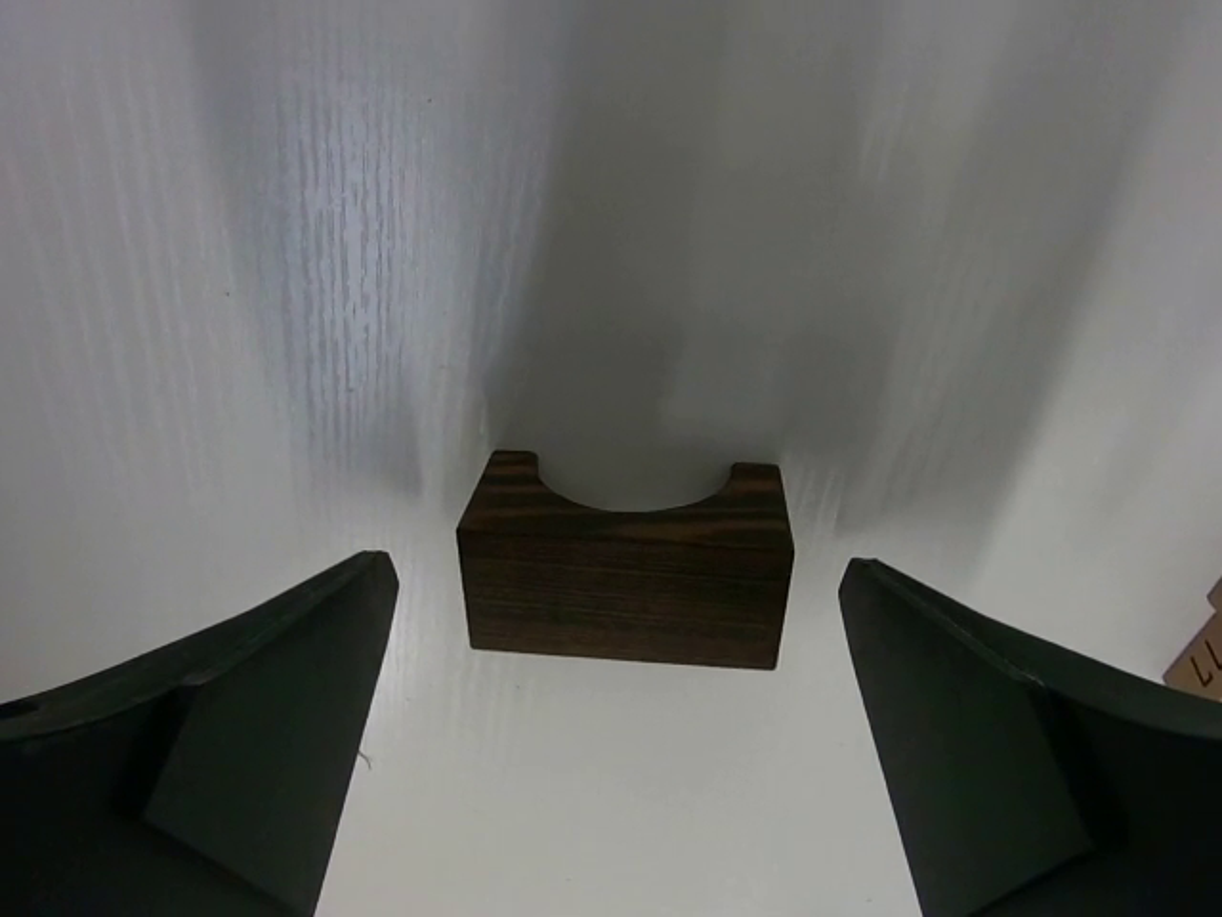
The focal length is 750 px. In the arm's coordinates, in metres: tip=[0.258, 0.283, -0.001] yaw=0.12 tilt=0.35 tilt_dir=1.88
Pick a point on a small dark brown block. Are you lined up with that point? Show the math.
Small dark brown block: at (684, 583)
Spot straight below the gripper: (610, 577)
Error right in the picture ≈ 0.014 m
Error up in the picture ≈ 0.008 m
Picture right, in the arm's axes = (cos(yaw), sin(yaw)) = (cos(0.12), sin(0.12)) = (0.993, 0.120)
Picture up, in the arm's axes = (-sin(yaw), cos(yaw)) = (-0.120, 0.993)
Move = error right × picture right + error up × picture up = 0.014 × (0.993, 0.120) + 0.008 × (-0.120, 0.993) = (0.013, 0.010) m
New position = tip + move = (0.258, 0.283) + (0.013, 0.010) = (0.271, 0.293) m
Length of the move = √(0.013² + 0.010²) = 0.016 m
Lined up (within 0.02 m)? 0.016 < 0.02, so yes
